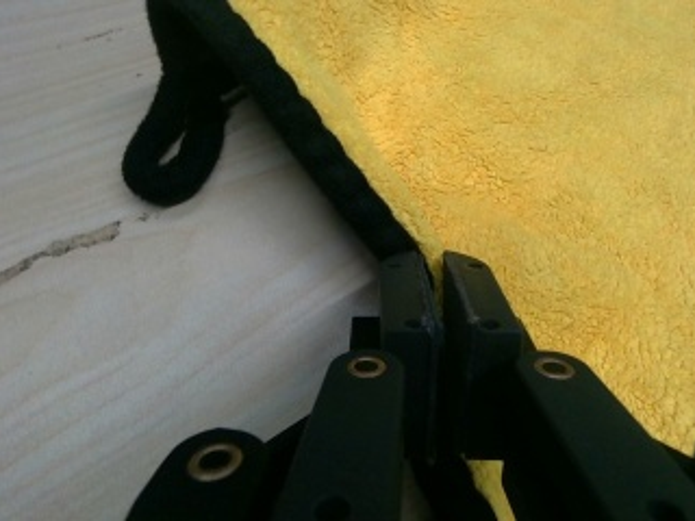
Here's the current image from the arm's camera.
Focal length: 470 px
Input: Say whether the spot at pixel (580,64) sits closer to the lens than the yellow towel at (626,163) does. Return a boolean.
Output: False
